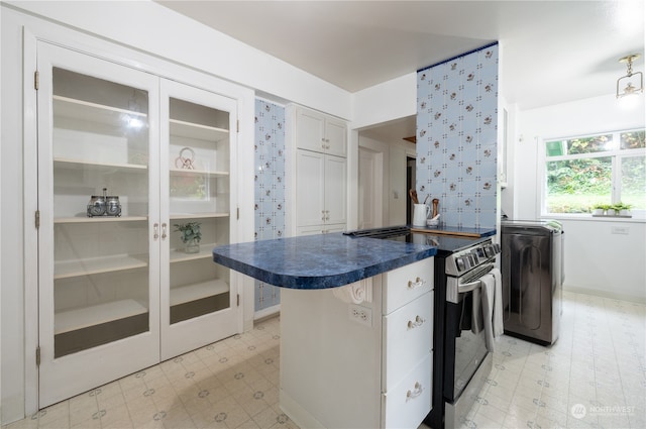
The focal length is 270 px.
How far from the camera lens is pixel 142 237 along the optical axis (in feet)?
6.33

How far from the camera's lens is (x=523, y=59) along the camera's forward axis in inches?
100.0

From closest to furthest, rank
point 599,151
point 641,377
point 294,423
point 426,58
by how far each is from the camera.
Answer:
1. point 294,423
2. point 641,377
3. point 426,58
4. point 599,151

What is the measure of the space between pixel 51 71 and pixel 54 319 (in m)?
1.42

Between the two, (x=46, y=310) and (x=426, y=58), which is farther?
(x=426, y=58)

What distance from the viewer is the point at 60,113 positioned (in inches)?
63.6

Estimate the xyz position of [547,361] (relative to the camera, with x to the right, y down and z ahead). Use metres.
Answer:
(1.66, 1.09, 2.02)

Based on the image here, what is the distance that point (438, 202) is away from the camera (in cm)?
267

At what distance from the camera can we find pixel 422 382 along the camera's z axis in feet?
4.36

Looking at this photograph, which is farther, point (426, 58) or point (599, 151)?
point (599, 151)

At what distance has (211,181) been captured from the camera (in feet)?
7.66

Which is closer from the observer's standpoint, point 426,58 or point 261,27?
point 261,27

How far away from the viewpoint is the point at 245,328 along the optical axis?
247 cm

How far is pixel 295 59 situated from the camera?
2.62 meters

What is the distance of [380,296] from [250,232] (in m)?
1.65

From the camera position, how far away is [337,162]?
10.8 ft

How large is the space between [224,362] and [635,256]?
4452 millimetres

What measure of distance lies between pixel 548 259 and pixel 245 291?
8.38 feet

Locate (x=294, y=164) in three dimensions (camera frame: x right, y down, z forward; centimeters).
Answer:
(-30, -52, 282)

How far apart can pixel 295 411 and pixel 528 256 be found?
2.17 m

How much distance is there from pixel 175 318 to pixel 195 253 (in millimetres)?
499

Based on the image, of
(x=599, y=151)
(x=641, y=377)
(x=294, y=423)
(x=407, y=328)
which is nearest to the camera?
(x=407, y=328)

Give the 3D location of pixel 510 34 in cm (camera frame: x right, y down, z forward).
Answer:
(149, -143, 218)
